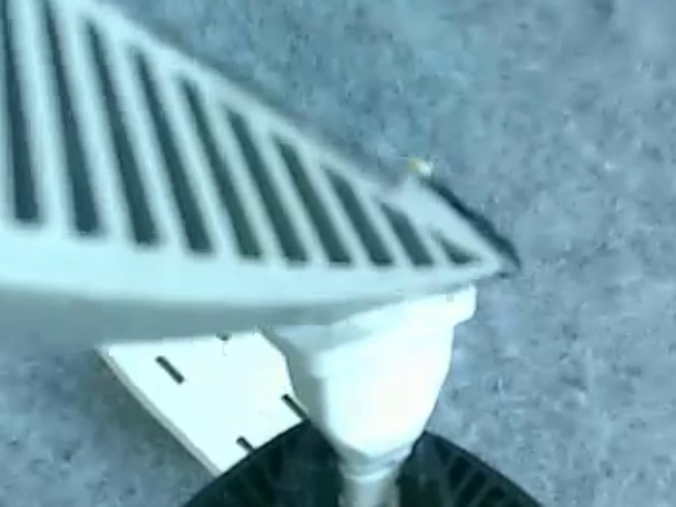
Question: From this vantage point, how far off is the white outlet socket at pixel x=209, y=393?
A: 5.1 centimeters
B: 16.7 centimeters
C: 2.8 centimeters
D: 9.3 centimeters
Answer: B: 16.7 centimeters

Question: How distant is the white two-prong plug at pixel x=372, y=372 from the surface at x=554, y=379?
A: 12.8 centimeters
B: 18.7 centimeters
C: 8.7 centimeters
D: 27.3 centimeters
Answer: C: 8.7 centimeters

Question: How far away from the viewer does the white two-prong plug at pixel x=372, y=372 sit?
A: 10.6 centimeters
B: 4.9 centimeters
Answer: A: 10.6 centimeters

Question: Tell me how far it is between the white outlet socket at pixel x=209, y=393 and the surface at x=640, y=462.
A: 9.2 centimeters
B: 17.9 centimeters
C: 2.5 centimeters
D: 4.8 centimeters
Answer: A: 9.2 centimeters

